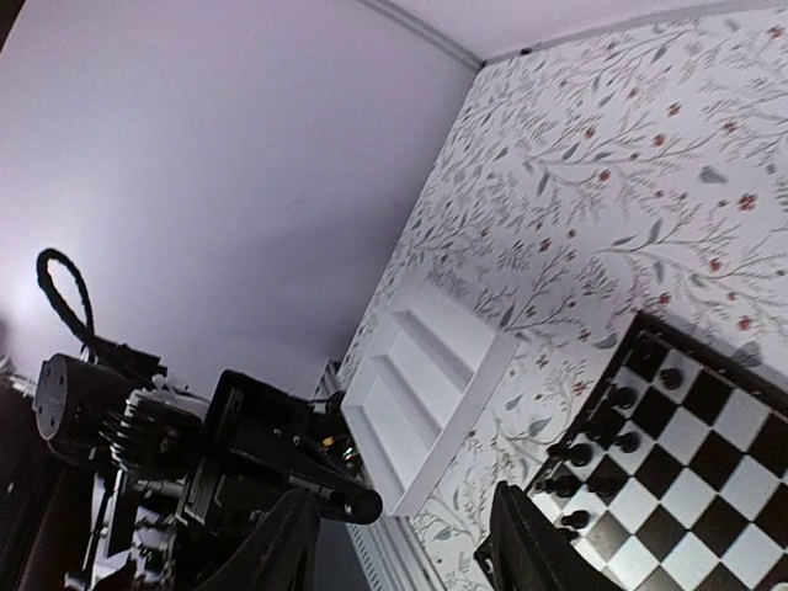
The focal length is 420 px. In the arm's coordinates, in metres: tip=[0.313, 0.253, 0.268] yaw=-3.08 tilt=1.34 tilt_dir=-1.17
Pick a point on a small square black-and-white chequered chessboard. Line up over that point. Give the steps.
Small square black-and-white chequered chessboard: pixel (696, 516)
Going straight down, the gripper lands at: (709, 505)
Offset right in the image ≈ -0.011 m
Offset up in the image ≈ -0.004 m
Image right, in the arm's axes = (cos(yaw), sin(yaw)) = (cos(-3.08), sin(-3.08)) = (-0.998, -0.062)
Image up, in the arm's axes = (-sin(yaw), cos(yaw)) = (0.062, -0.998)
Move = offset right × image right + offset up × image up = -0.011 × (-0.998, -0.062) + (-0.004) × (0.062, -0.998) = (0.011, 0.005) m
New position = tip + move = (0.313, 0.253) + (0.011, 0.005) = (0.324, 0.258) m
Distance to move = √(0.011² + 0.005²) = 0.012 m
Lined up before the move (within 0.02 m)? 0.012 < 0.02, so yes
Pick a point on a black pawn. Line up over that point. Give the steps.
Black pawn: pixel (671, 376)
Going straight down, the gripper lands at: (709, 505)
Offset right in the image ≈ 0.004 m
Offset up in the image ≈ 0.099 m
Image right, in the arm's axes = (cos(yaw), sin(yaw)) = (cos(-3.08), sin(-3.08)) = (-0.998, -0.062)
Image up, in the arm's axes = (-sin(yaw), cos(yaw)) = (0.062, -0.998)
Move = offset right × image right + offset up × image up = 0.004 × (-0.998, -0.062) + 0.099 × (0.062, -0.998) = (0.002, -0.099) m
New position = tip + move = (0.313, 0.253) + (0.002, -0.099) = (0.315, 0.154) m
Distance to move = √(0.002² + (-0.099)²) = 0.099 m
Lined up before the move (within 0.02 m)? 0.099 ≥ 0.02, so no
